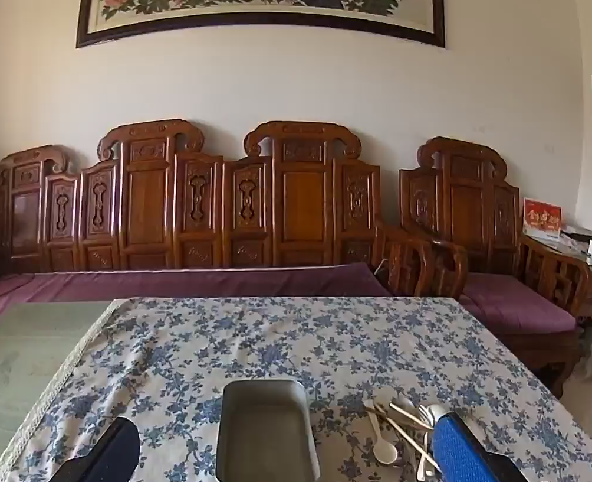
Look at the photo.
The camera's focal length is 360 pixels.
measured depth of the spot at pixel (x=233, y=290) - 1.312 m
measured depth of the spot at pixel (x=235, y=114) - 1.607 m
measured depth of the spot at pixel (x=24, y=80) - 1.433 m
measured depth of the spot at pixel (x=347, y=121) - 1.650 m
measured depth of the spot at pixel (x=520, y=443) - 0.435 m
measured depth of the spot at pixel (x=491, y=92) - 1.639 m
